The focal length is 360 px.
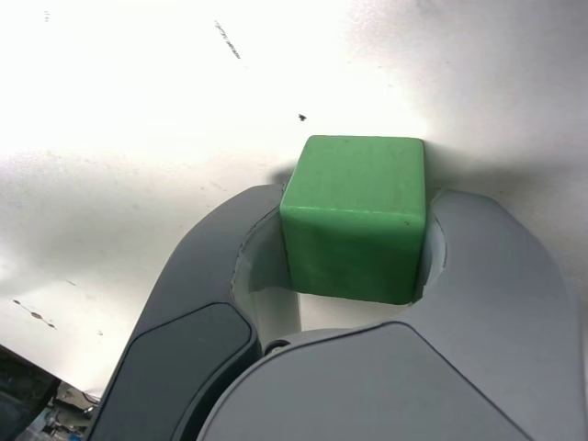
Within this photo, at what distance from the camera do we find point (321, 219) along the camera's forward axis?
0.098m

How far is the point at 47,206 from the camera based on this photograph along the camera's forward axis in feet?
0.662

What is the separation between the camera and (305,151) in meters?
0.117

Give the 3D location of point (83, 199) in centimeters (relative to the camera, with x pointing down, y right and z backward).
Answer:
(-1.1, -11.0, -18.9)

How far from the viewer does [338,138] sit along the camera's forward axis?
0.122 meters

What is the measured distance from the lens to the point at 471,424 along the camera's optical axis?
0.048m

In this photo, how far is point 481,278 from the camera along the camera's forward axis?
7.0 centimetres

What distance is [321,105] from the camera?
0.392 feet

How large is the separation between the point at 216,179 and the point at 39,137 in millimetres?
88

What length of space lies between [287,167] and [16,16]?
0.110 meters

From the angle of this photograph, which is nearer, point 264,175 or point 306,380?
point 306,380

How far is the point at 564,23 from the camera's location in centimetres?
8.9

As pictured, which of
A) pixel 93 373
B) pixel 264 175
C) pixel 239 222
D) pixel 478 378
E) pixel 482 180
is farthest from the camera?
pixel 93 373

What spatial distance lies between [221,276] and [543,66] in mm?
101

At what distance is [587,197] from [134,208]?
0.619 ft

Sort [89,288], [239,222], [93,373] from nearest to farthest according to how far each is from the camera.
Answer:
[239,222], [89,288], [93,373]

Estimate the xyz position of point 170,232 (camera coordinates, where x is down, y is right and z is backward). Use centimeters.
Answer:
(0.6, -6.3, -18.8)

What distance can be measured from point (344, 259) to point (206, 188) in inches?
3.17

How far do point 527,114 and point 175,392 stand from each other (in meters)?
0.117

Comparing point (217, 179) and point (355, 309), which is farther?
point (355, 309)

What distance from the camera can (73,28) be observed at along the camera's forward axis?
0.124m

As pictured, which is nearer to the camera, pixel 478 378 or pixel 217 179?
pixel 478 378

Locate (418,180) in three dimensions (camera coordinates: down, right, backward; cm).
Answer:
(-1.1, 3.5, -10.0)
